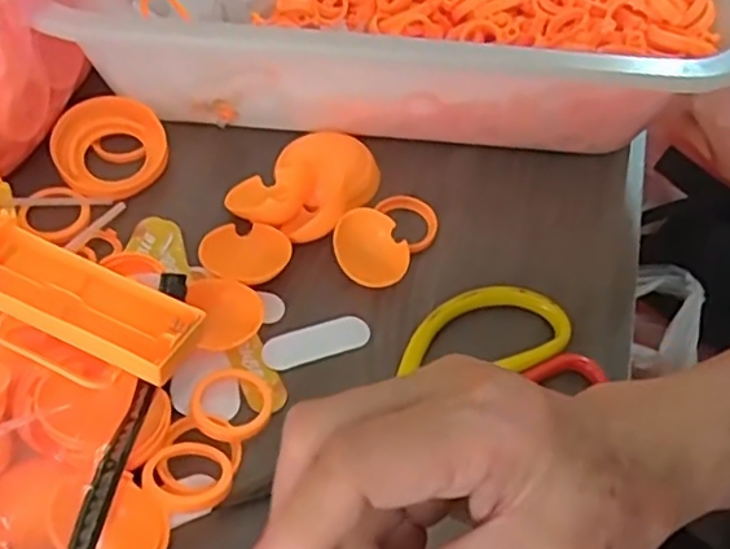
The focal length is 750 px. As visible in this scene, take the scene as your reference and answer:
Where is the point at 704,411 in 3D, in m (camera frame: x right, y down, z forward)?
(0.104, 0.042, 0.229)

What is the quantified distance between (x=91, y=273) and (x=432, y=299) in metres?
0.158

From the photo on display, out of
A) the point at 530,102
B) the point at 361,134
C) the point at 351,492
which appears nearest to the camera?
the point at 351,492

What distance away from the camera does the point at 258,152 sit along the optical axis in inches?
16.82

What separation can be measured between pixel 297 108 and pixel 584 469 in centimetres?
28.1

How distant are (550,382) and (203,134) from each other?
236 millimetres

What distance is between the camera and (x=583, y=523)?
0.596 ft

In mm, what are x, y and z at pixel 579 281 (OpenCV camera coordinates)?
(109, 4, 379)

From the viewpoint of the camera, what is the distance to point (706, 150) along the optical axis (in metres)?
0.632

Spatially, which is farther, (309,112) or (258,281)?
(309,112)

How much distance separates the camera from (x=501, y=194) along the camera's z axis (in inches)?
16.20

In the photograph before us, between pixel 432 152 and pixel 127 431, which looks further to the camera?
pixel 432 152

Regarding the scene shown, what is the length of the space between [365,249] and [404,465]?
0.207 meters

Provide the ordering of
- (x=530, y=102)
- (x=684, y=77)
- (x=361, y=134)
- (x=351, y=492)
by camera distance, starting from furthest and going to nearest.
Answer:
(x=361, y=134) → (x=530, y=102) → (x=684, y=77) → (x=351, y=492)

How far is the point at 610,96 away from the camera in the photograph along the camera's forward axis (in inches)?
14.17

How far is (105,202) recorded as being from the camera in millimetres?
390

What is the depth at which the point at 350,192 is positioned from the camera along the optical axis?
38.3cm

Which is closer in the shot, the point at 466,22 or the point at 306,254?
the point at 306,254

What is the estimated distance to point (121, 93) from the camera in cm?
40.8

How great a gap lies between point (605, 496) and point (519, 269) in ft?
0.674

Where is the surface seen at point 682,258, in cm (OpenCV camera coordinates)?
(25.7, -1.3, 60.2)

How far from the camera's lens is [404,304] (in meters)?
0.364

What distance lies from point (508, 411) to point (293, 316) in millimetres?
195
